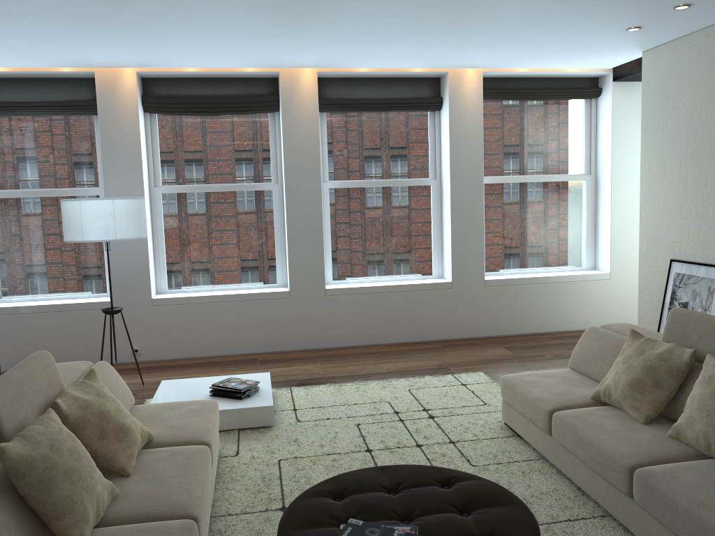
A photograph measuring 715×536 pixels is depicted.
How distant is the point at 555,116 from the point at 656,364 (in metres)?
4.71

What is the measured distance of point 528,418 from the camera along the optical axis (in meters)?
3.94

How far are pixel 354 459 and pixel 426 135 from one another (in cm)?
439

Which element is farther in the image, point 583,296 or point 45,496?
point 583,296

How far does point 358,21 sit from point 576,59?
278 centimetres

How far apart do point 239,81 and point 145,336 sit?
291 centimetres

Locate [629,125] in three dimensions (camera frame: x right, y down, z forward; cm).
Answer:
(317, -166, 722)

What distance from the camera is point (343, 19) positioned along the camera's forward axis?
4.69 meters

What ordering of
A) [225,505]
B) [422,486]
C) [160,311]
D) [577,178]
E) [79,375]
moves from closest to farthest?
[422,486] < [225,505] < [79,375] < [160,311] < [577,178]

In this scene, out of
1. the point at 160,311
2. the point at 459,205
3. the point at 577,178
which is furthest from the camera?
the point at 577,178

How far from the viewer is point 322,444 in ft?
13.5

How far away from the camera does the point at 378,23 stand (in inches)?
190

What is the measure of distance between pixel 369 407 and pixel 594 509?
201 cm

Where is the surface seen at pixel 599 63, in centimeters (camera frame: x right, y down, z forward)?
(258, -218, 662)

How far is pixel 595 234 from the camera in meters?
7.63

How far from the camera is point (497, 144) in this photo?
24.1 ft

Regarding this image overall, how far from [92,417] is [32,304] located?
406 centimetres

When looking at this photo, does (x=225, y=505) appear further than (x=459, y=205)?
No

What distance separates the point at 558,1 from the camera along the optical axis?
4.40 meters

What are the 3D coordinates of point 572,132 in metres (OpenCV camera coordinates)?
(2.61, -1.65, 7.51)

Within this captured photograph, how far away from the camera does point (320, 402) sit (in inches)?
197

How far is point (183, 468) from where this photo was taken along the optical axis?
297 centimetres

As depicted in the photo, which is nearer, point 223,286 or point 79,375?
point 79,375
